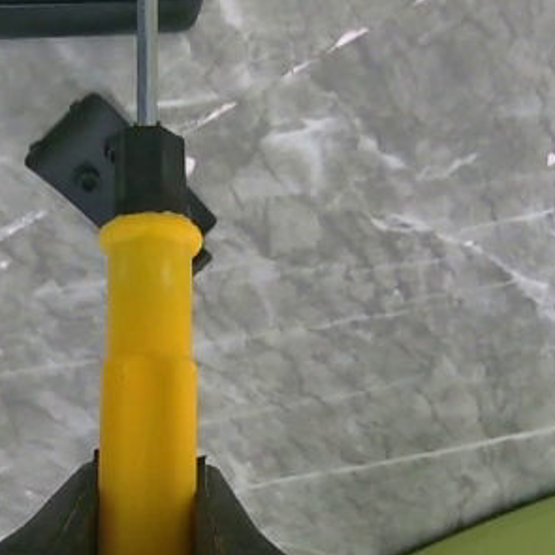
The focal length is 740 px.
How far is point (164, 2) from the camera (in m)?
0.175
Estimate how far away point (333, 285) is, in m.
0.251
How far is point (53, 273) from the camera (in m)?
0.228
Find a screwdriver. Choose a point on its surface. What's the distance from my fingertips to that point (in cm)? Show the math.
Where the fingertips would meet: pixel (146, 480), depth ≈ 14.9 cm
Screwdriver: pixel (149, 239), depth ≈ 12.8 cm
Ahead = object depth − fingertip depth = 12.8 − 14.9 = -2.1 cm
Right of the fingertips ≈ 0.1 cm
Down from the fingertips ≈ -4.4 cm
Total distance = √(ahead² + right² + down²) = √((-2.1)² + 0.1² + (-4.4)²) = 4.9 cm
